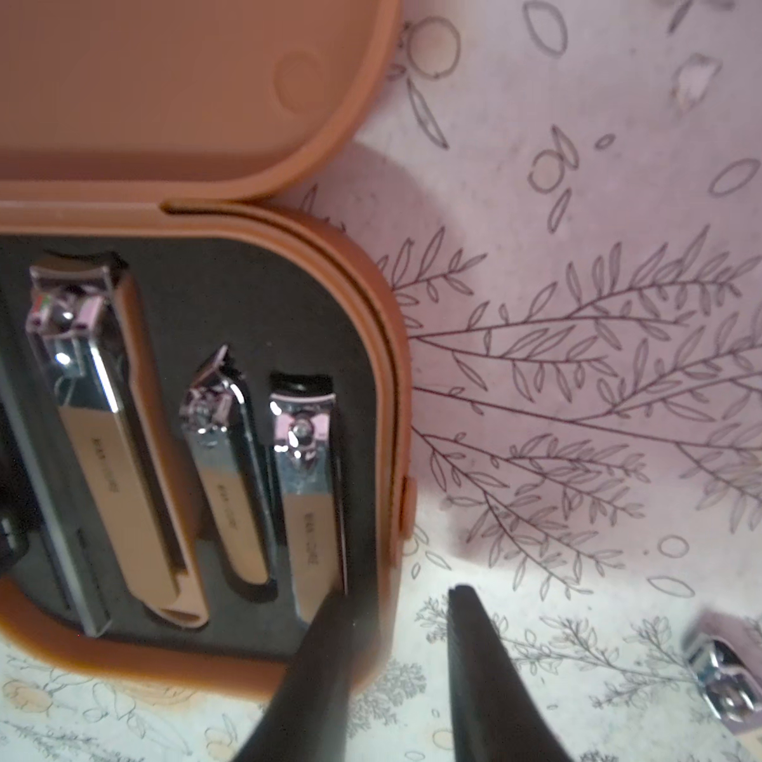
Work out the vector from the gripper's fingertips to the small clipper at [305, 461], giving x, y, z in mm along the camera axes x forward, y left, z up.
=> (-10, 19, 35)
What is the vector from the point where the gripper's fingertips close together to the grey nail file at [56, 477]? Camera axes: x forward, y left, z up. Unit: mm.
=> (-1, 76, 29)
Where is the lid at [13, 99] located with respect to the camera? Answer as x, y, z in mm, with axes x forward, y left, z up.
=> (74, 67, 45)
